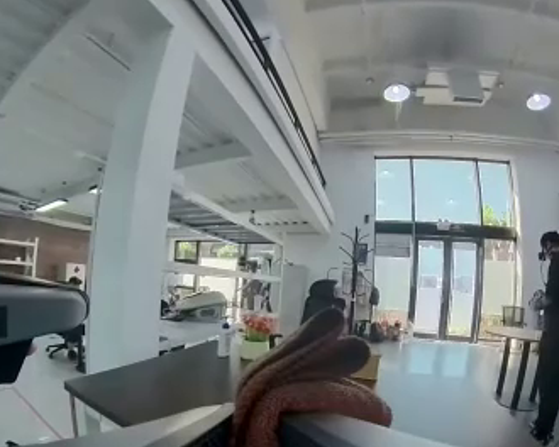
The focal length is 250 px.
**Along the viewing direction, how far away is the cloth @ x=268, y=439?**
~0.07 meters

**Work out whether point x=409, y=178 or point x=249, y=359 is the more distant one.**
Point x=409, y=178

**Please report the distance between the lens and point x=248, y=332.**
~0.94 meters

